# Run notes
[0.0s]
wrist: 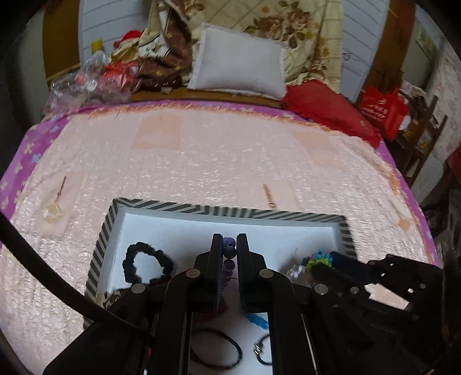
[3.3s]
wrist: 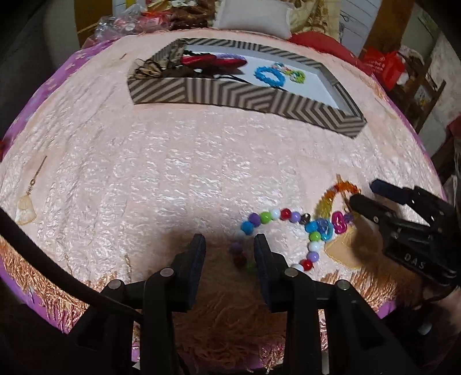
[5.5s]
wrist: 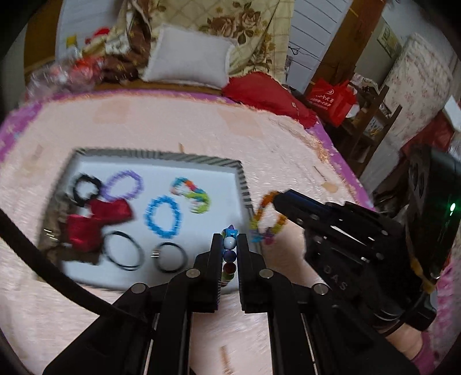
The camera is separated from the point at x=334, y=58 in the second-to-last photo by 44 cm.
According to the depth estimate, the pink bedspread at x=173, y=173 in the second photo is 15 cm from the camera.
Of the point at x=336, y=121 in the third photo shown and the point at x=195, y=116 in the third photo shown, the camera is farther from the point at x=336, y=121 in the third photo shown.
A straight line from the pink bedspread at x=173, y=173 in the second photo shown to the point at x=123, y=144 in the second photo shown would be 7 cm long.
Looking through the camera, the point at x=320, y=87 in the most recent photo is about 101 cm away.
